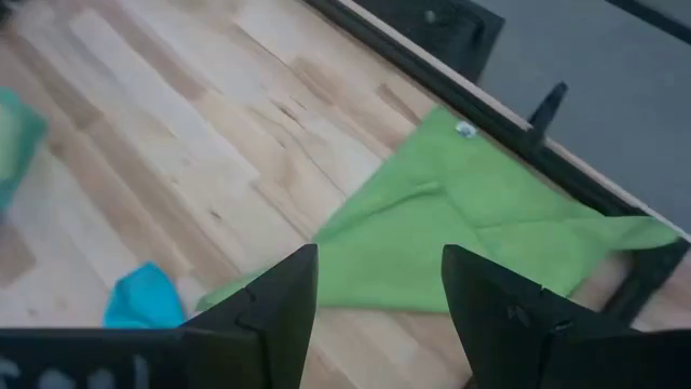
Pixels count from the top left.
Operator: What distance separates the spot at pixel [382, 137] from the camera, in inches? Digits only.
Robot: 17.2
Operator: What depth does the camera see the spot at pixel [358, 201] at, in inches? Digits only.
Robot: 16.2
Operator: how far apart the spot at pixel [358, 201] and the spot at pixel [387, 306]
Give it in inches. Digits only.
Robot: 4.8
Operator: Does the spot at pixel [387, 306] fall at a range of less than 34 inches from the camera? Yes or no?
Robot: yes
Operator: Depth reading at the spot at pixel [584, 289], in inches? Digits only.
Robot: 14.0
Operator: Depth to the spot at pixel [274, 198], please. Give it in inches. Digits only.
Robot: 16.6
